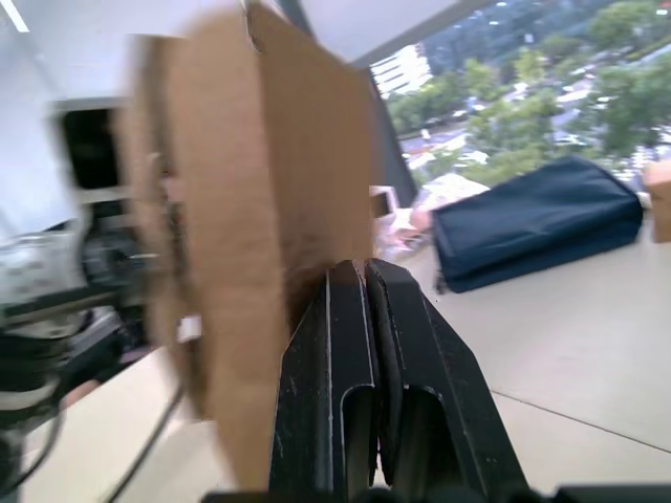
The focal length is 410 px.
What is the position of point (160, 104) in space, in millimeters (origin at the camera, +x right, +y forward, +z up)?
(-39, 90, 32)

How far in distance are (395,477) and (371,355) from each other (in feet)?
0.064

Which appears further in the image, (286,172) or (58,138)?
(58,138)

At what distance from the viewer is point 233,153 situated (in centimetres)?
8.1

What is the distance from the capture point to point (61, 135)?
183 mm

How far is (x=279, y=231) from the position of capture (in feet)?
0.264

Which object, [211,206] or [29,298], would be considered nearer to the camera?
[211,206]

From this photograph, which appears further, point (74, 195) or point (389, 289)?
point (74, 195)

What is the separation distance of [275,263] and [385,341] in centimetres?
2.7

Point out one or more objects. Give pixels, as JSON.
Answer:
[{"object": "dark blue bag", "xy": [534, 221]}]

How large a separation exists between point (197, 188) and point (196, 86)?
2.0 centimetres

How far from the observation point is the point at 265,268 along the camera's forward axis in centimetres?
8.3

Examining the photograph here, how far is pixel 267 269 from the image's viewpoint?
8.3cm

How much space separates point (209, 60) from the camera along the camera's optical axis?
7.9cm

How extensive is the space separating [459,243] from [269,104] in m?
0.430

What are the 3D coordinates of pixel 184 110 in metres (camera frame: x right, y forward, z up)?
(-0.032, 0.086, 0.030)

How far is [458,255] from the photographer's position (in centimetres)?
46.5

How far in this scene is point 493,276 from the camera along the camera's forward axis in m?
0.468
